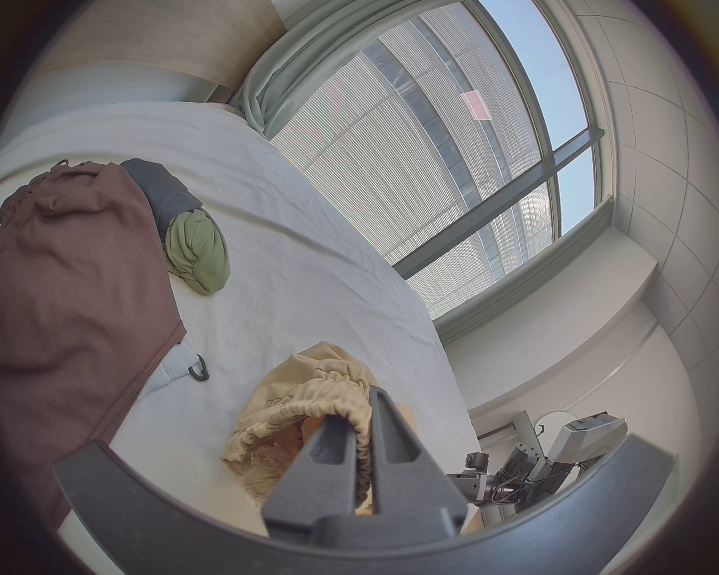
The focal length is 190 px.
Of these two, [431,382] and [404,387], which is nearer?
[404,387]

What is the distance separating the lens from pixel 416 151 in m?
1.04

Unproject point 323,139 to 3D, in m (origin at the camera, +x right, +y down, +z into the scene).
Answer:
(-0.199, -0.854, 0.945)

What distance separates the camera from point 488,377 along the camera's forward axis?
159.7 cm

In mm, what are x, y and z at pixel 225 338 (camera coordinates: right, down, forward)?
(-175, 67, 222)

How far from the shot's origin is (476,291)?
178.1 cm

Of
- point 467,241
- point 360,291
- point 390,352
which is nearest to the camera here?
point 390,352

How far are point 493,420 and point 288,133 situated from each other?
317.6cm

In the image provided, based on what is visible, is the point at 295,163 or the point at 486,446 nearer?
the point at 295,163

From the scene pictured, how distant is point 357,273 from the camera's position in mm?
736

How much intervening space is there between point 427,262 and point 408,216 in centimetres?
39.5

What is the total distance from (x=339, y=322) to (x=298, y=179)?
29.26 inches

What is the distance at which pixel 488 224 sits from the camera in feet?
4.40

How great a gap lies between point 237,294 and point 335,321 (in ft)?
0.76

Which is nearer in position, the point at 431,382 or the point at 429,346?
the point at 431,382

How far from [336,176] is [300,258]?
34.76 inches

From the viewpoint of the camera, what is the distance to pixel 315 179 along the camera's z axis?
3.608 feet

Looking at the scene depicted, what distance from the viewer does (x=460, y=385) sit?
172.5 cm

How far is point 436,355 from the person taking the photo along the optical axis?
1006 millimetres

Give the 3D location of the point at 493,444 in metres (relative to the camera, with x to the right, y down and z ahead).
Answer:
(1.564, 1.816, 1.568)

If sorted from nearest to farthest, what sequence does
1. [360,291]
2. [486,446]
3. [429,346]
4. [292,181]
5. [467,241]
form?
[360,291] < [292,181] < [429,346] < [467,241] < [486,446]

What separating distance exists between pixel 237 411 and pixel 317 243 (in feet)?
1.66

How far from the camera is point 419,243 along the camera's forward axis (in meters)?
1.49
